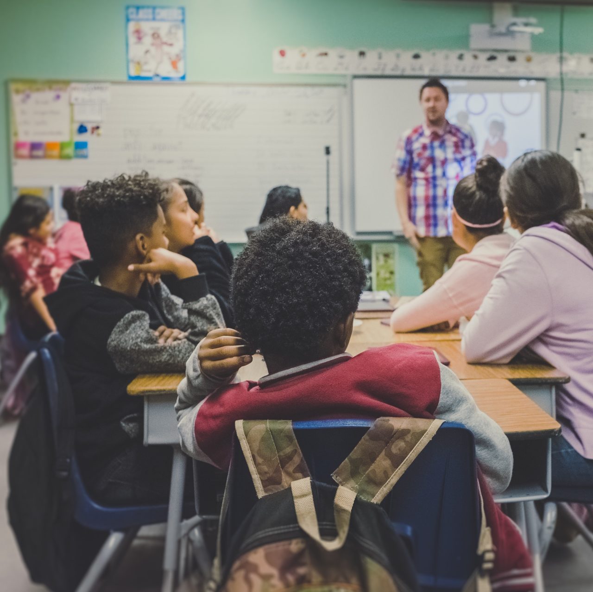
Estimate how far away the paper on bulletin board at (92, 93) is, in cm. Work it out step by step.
Endpoints: (70, 93), (109, 93)
Actual size: about 25.0 cm
Apparent size = 109 - 70 = 39 px
Focal length: about 660 px
Depth = focal length * actual size / apparent size = 660 * 25.0 / 39 = 423.1 cm
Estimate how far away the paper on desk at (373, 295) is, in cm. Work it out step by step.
Endpoints: (360, 296), (390, 296)
Actual size: about 12.5 cm
Apparent size = 390 - 360 = 30 px
Depth = focal length * actual size / apparent size = 660 * 12.5 / 30 = 275.0 cm
